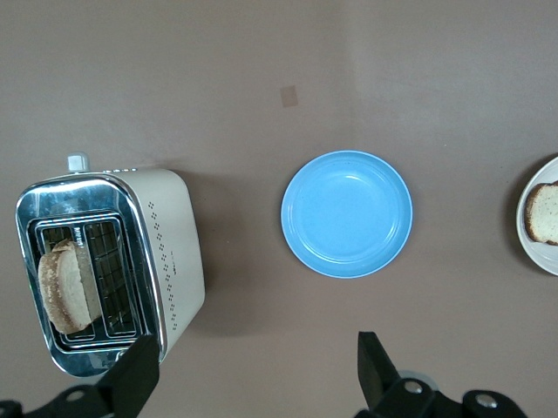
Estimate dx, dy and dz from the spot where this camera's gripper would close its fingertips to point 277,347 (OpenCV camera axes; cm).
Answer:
(0.3, 17.2, 42.0)

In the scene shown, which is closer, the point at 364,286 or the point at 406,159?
the point at 406,159

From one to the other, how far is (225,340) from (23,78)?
54.4 centimetres

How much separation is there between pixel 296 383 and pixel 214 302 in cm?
20.5

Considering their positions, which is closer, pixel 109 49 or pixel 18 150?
pixel 109 49

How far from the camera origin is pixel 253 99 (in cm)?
52.0

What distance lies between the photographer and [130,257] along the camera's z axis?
0.383 meters

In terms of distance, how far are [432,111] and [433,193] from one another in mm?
124

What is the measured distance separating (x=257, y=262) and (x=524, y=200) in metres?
0.421

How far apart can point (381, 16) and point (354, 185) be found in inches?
9.85

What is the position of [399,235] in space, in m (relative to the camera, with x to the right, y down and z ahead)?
(0.182, 0.035, 0.520)

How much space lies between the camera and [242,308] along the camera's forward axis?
1.891 ft

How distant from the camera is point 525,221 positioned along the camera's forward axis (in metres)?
0.510

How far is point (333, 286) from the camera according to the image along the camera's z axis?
0.558 meters

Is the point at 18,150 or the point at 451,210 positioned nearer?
the point at 451,210

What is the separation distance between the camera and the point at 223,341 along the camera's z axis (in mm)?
589

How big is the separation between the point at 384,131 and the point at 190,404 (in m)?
0.585

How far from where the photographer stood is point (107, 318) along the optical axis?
0.401 m

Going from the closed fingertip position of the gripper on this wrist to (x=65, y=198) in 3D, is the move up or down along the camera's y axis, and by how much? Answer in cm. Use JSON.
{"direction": "up", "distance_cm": 7.7}

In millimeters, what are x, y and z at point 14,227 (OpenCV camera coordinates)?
(-466, 26, 583)

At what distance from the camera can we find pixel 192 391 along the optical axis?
2.001 feet

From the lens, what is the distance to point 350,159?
50.9cm

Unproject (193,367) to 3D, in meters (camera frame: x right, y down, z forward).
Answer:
(-0.159, 0.277, 0.601)

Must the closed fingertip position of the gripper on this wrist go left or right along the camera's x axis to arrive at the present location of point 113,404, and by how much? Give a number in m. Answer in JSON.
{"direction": "left", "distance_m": 0.046}

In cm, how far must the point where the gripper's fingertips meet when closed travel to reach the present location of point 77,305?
30.1
